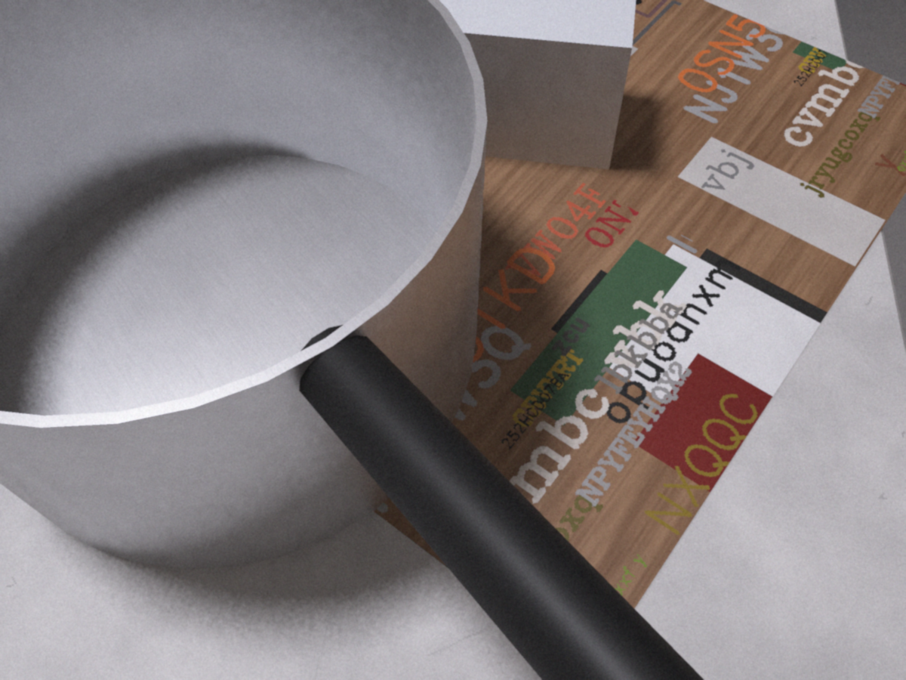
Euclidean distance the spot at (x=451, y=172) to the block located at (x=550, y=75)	6.9 centimetres
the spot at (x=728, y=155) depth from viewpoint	39.0 centimetres
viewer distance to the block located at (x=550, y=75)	34.8 centimetres
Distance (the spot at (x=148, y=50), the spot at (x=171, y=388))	13.4 centimetres
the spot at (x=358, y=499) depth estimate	28.5 centimetres
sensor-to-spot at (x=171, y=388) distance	32.6 centimetres
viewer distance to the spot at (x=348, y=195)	37.7 centimetres
